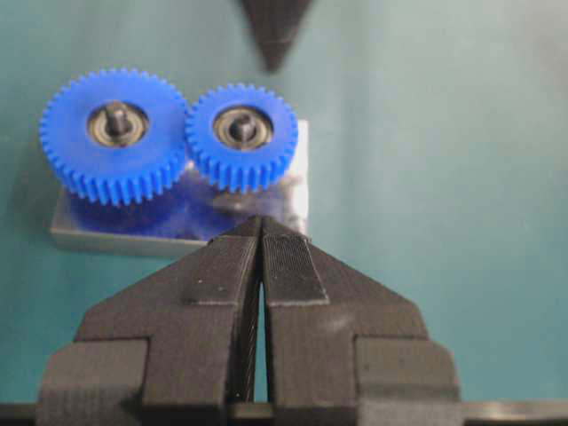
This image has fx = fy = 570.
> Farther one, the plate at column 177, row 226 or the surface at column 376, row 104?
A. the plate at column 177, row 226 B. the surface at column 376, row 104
B.
